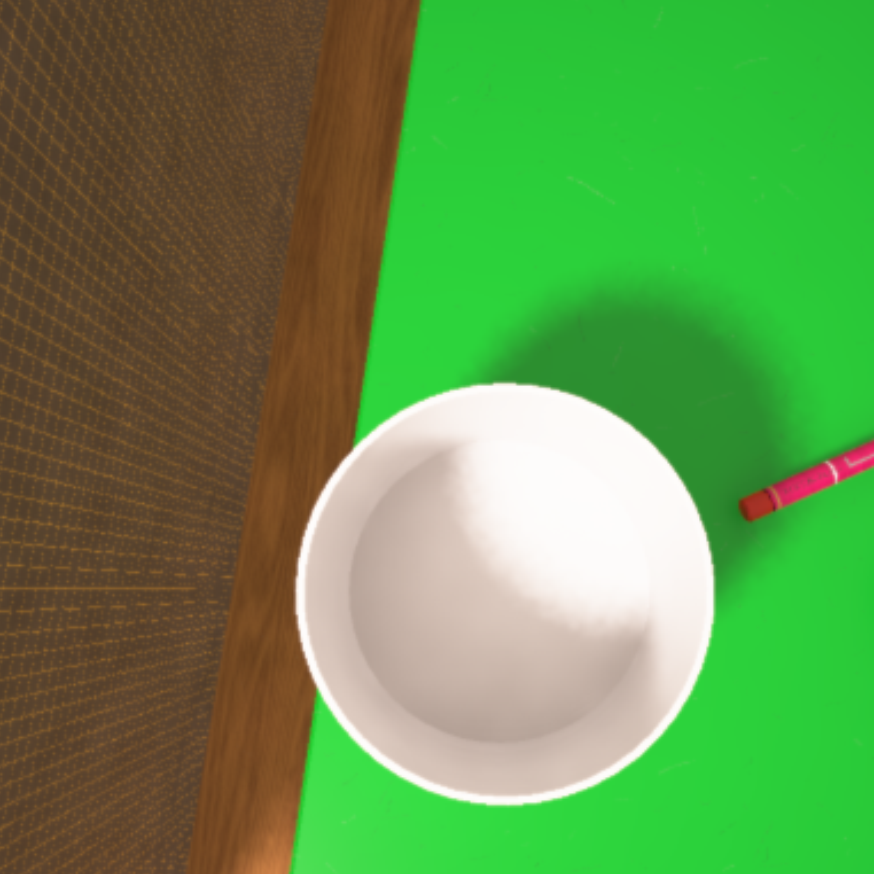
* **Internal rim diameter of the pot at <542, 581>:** 13.2 cm
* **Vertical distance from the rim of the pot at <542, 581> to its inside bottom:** 9.0 cm
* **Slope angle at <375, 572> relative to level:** 0°
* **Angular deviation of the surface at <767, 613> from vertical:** 90°
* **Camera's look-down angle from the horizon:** 80°
